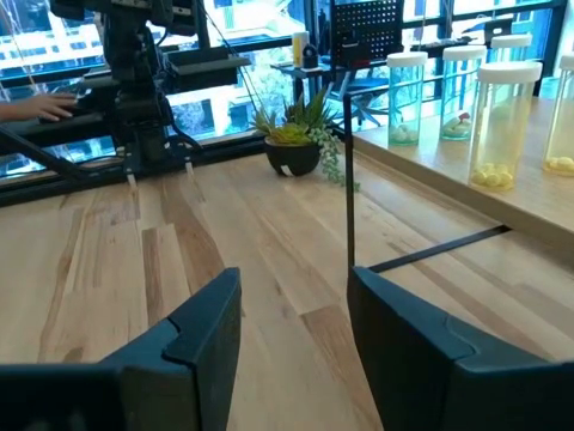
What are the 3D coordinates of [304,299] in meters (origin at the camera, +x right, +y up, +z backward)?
(0.016, -0.081, -0.375)

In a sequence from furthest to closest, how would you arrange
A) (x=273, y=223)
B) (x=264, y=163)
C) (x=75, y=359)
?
(x=264, y=163), (x=273, y=223), (x=75, y=359)

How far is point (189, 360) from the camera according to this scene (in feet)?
0.192

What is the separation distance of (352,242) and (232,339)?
0.300m

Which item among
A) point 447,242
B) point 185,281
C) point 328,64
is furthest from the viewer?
point 328,64

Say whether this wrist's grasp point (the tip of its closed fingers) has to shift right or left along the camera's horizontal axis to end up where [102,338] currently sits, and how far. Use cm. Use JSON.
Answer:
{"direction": "left", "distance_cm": 17.4}

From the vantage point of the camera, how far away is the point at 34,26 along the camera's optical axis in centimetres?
265.7

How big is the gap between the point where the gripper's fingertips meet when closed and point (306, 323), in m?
0.250

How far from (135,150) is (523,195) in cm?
67.5

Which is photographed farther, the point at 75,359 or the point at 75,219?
the point at 75,219

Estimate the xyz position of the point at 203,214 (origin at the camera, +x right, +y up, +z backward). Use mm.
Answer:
(-121, 1, -558)

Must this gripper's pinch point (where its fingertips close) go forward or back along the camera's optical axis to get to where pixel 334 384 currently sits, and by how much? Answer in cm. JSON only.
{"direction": "forward", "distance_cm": 17.8}

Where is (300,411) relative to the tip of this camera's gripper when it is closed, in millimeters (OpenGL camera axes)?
(5, -118, -161)

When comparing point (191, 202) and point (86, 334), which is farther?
point (191, 202)

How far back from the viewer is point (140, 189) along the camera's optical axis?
0.667m

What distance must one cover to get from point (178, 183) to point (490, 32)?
9.418 ft

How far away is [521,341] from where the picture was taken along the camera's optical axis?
31.4cm

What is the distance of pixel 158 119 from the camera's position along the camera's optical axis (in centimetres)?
68.8

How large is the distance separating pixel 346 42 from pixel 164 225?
2.159 meters

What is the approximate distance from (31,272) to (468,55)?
504 millimetres

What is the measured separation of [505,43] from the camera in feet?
0.986

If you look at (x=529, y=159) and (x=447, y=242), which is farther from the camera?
(x=447, y=242)

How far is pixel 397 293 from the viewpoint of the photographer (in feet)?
0.288

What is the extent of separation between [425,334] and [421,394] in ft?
0.035

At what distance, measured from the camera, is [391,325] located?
0.262 feet

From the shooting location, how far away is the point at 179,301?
0.385 meters

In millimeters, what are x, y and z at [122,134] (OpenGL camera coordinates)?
(-300, 147, -687)
